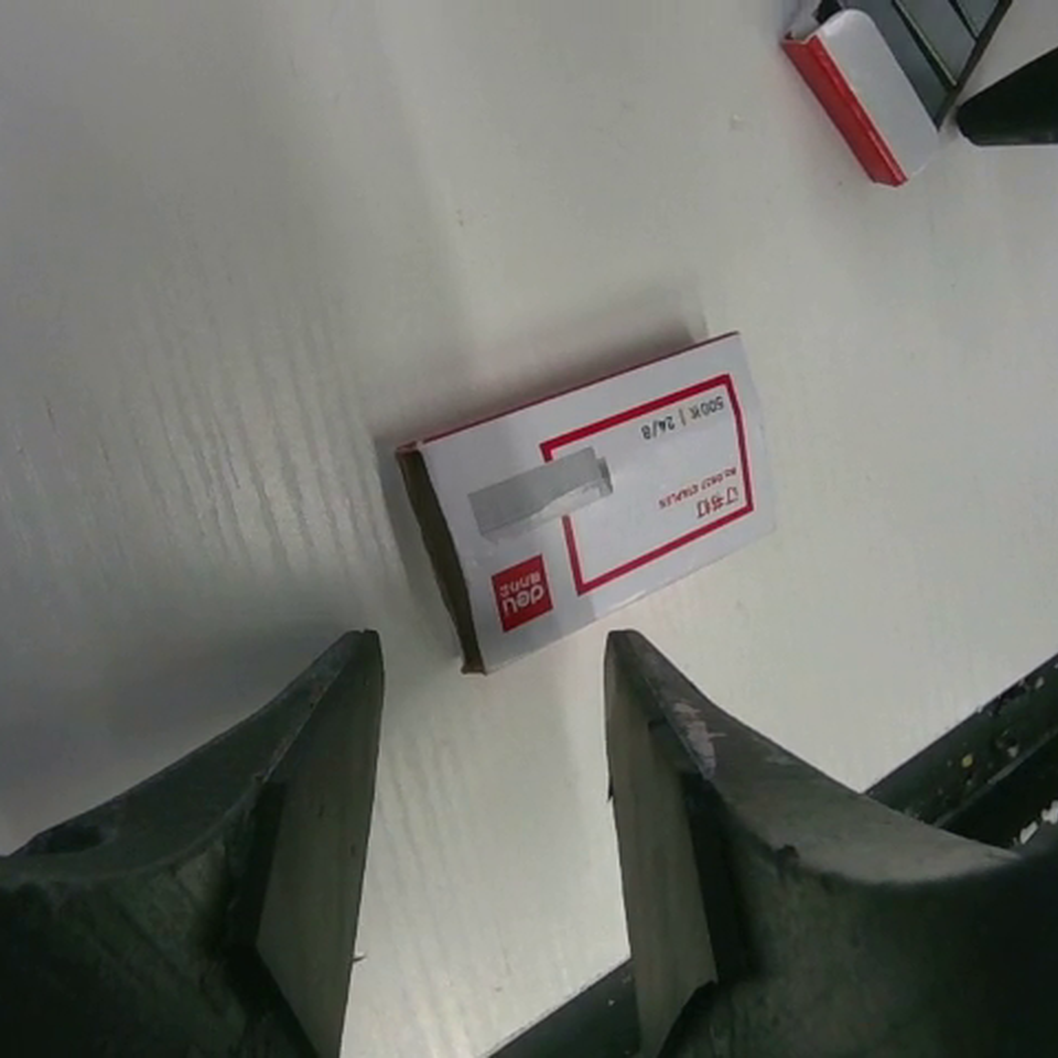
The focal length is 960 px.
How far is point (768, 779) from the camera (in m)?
0.09
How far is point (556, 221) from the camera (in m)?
0.16
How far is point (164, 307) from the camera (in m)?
0.13
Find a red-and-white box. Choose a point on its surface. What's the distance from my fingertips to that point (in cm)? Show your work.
Where the fingertips would meet: at (489, 651), depth ~ 14.9 cm
Red-and-white box: at (587, 494), depth ~ 15.6 cm
Forward = object depth - fingertip depth = 15.6 - 14.9 = 0.7 cm
Right of the fingertips ~ 1.6 cm
Down from the fingertips ~ -2.5 cm
Distance = sqrt(forward**2 + right**2 + down**2) = sqrt(0.7**2 + 1.6**2 + (-2.5)**2) = 3.0 cm
